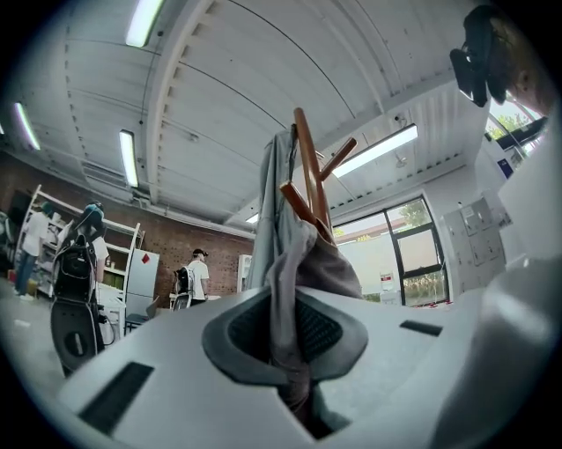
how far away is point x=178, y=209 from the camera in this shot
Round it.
It's about 3.0 meters away.
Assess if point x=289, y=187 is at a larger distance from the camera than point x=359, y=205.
No.
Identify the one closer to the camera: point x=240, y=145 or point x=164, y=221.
That's point x=240, y=145.
